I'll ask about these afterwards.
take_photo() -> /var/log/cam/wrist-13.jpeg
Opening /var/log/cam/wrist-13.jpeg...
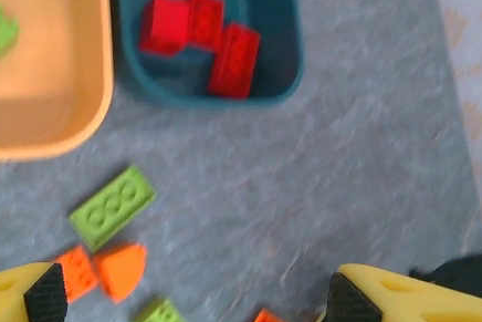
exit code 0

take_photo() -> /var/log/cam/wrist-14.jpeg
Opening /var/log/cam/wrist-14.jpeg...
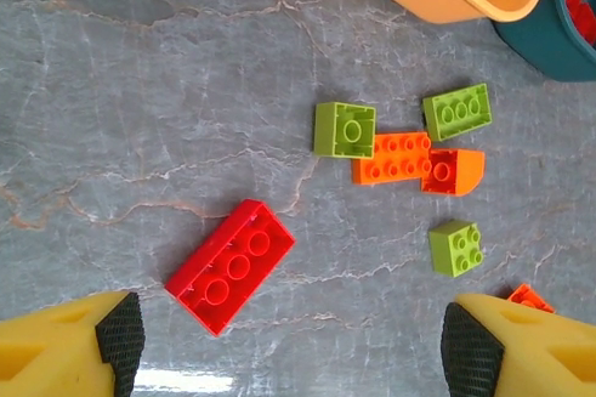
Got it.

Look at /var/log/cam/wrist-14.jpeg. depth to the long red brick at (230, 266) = 24 cm
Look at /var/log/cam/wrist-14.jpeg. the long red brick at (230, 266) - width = 4 cm
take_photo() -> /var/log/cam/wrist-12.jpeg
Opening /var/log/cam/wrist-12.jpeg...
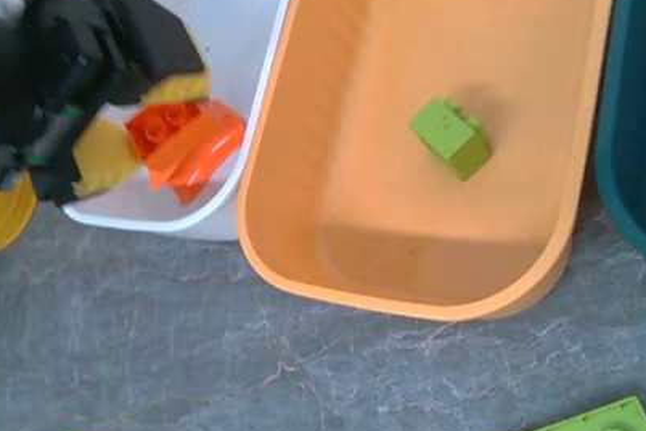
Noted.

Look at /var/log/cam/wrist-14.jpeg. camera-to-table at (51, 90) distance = 22 cm
